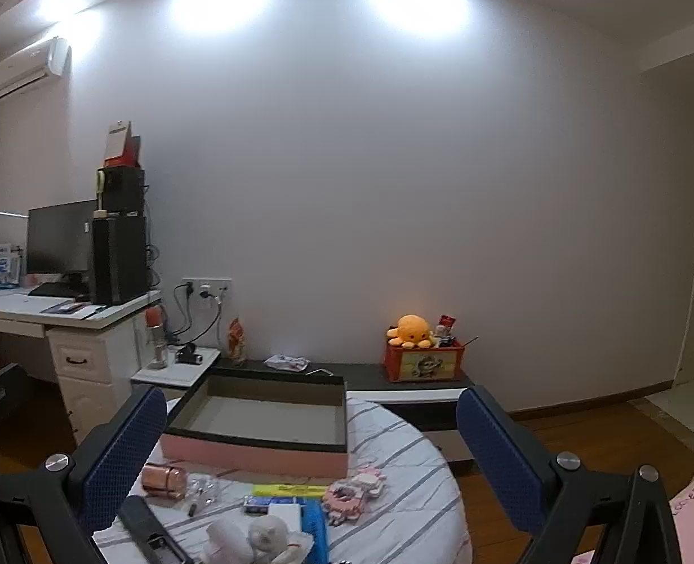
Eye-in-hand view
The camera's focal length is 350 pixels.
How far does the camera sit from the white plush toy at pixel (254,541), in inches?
roughly 10.6 in
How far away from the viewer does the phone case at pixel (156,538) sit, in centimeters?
roughly 26.7 cm
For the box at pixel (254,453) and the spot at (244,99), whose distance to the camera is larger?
the spot at (244,99)
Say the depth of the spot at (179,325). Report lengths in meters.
roughly 1.560 m
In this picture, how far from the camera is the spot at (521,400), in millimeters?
roughly 1778 mm
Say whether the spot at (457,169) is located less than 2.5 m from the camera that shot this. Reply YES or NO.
YES
